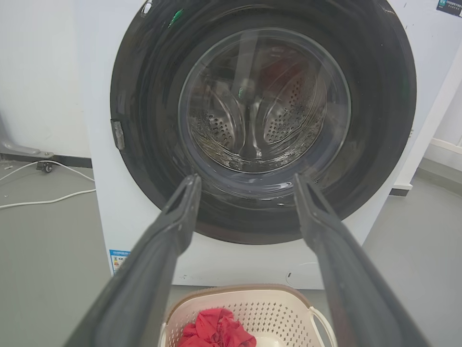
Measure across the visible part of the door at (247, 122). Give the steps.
Physical span ~ 49.4 cm
Opposite edges: (111, 122), (412, 122)
Span in pixels = 412 - 111 = 301 px
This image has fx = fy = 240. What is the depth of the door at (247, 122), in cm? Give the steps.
Distance from the camera = focal length * physical span / span in pixels = 240 * 49.4 / 301 = 39.4 cm
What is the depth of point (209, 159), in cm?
49.6
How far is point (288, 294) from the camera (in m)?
0.519
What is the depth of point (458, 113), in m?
1.482
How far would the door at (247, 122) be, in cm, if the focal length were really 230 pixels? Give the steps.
Distance from the camera = focal length * physical span / span in pixels = 230 * 49.4 / 301 = 37.7 cm
